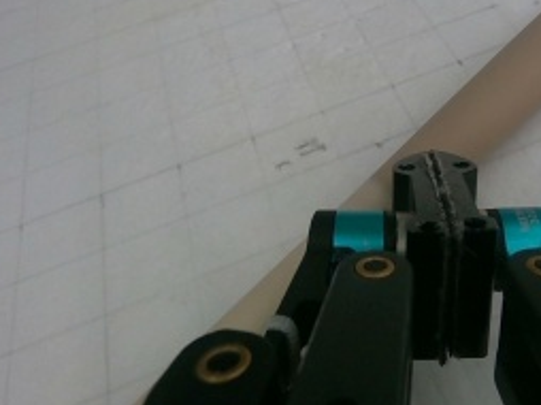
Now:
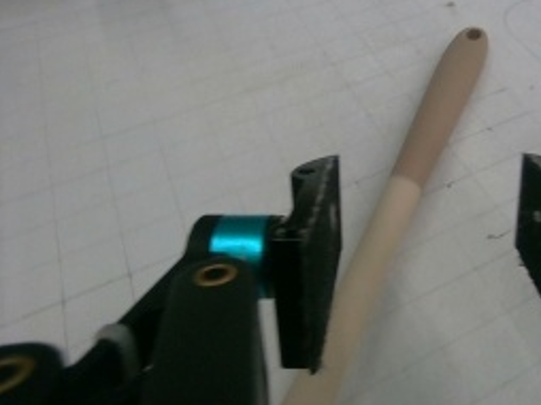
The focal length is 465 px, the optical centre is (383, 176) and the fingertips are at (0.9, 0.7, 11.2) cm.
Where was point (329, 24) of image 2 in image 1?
out of view
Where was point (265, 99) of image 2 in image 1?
[171, 28]
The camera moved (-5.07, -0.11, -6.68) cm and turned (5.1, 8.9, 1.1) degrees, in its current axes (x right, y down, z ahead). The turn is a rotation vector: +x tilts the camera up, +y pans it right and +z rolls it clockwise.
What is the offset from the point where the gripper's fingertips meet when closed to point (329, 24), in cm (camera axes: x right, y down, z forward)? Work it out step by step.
Match in image 1: out of view, so can't triangulate
Depth ~ 27.6 cm
Right of the camera = (x - centre x) * depth / focal length = (329 - 383) * 27.6 / 465 = -3.2 cm
Down from the camera = (y - centre y) * depth / focal length = (24 - 176) * 27.6 / 465 = -9.0 cm
From the fingertips = (right, down, depth) - fingertips = (-3.2, -9.0, 27.6) - (0.9, 0.7, 11.2) = (-4.1, -9.7, 16.4) cm
Is that point where the fingertips would close? no
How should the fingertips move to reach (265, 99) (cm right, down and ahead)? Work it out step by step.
Match in image 1: (171, 28)
Lens distortion: small
Corrected for the turn = (171, 28) rotated by (-5.1, -8.9, -1.1) degrees = (80, 67)
Disparity in x = 80 - 265 = -185 px
Pixels from centre = 80 - 383 = -303 px
Depth = (focal length * move right - pixels from centre * move ahead) / disparity = (465 * (-5.07) - (-303) * (-6.68)) / (-185) = (-2357.55 - 2024.04) / (-185) = -4381.59 / (-185) = 23.7 cm
Right of the camera = (x - centre x) * depth / focal length = (265 - 383) * 23.7 / 465 = -6.0 cm
Down from the camera = (y - centre y) * depth / focal length = (99 - 176) * 23.7 / 465 = -3.9 cm
From the fingertips = (right, down, depth) - fingertips = (-6.0, -3.9, 23.7) - (0.9, 0.7, 11.2) = (-6.9, -4.6, 12.5) cm
Is that point where the fingertips would close? no
